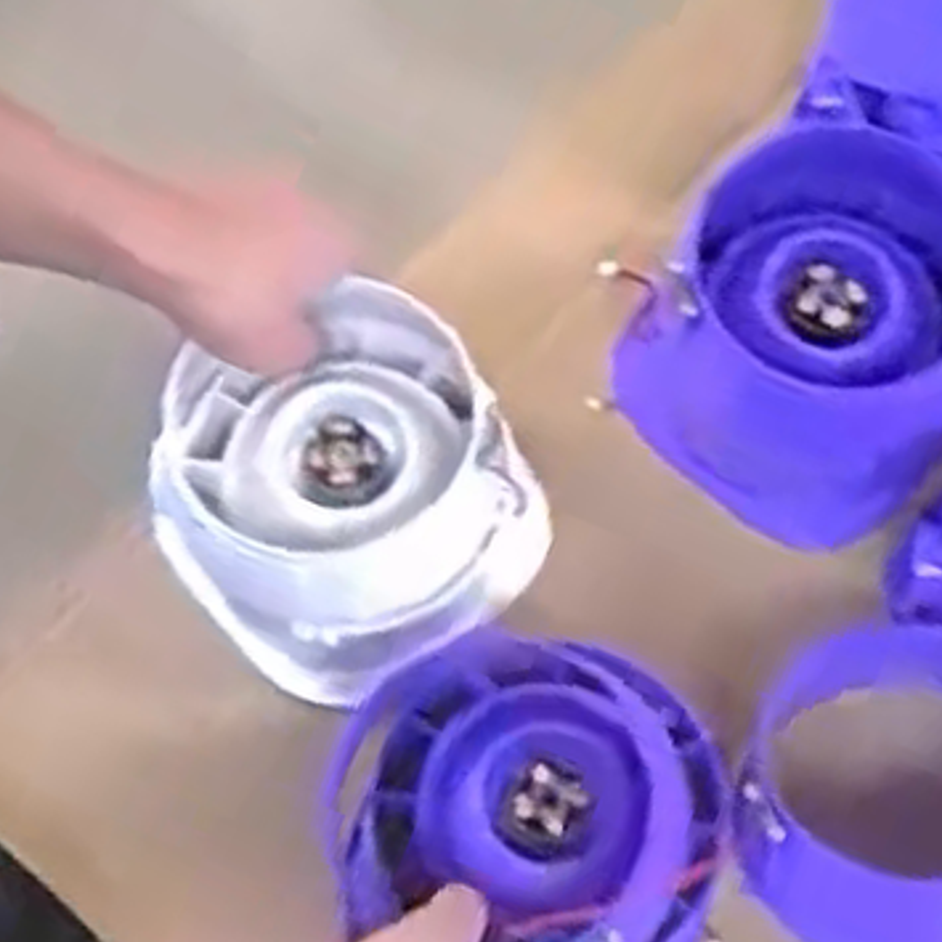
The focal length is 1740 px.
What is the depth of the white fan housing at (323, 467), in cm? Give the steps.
Opposite edges: (184, 349), (389, 677)
Physical size ≈ 14.6 cm
Size in pixels = √((389 - 184)² + (677 - 349)²) = 387 px
Depth = focal length · physical size / size in pixels = 1740 · 14.6 / 387 = 65.6 cm
